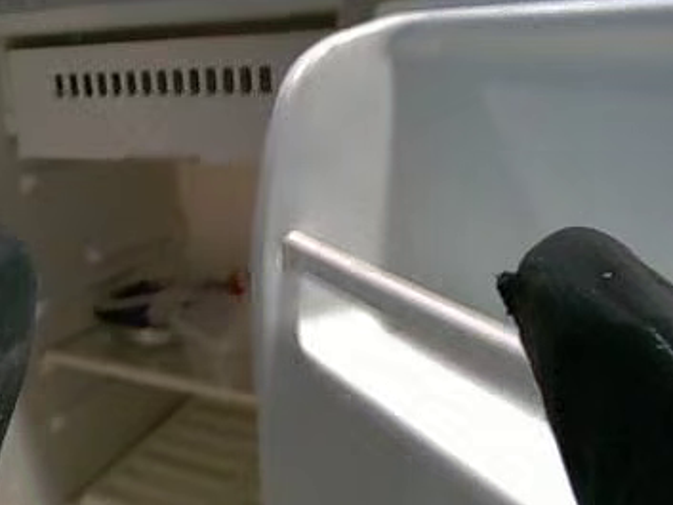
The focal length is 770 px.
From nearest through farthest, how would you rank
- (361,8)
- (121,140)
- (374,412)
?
(374,412), (361,8), (121,140)

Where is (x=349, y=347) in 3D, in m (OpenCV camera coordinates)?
(0.004, 0.032, 0.265)

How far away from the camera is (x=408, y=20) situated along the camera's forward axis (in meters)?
0.291

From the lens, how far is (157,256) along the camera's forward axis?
33.01 inches

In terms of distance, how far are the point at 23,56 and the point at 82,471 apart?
16.77 inches

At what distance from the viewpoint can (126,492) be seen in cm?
72.8

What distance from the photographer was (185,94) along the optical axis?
550 millimetres

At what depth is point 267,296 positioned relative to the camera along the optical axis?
0.993ft

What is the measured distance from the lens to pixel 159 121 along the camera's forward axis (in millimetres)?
570

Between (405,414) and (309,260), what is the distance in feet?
0.233

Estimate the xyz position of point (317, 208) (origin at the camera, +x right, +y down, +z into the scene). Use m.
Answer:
(-0.009, -0.018, 0.309)

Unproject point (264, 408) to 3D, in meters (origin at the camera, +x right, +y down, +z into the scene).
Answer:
(-0.031, 0.065, 0.321)

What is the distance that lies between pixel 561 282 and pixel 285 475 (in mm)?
262

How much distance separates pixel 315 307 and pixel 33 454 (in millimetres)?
545

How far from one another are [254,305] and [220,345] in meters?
0.317

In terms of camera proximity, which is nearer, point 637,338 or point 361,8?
point 637,338

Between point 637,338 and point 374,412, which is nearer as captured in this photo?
point 637,338

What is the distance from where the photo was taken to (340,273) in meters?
0.263

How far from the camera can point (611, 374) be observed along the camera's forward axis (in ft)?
0.270

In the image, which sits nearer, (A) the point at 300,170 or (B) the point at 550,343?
(B) the point at 550,343

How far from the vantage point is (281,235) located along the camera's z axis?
11.83 inches

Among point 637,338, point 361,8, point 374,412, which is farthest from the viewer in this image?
point 361,8

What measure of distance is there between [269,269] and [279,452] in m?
0.083
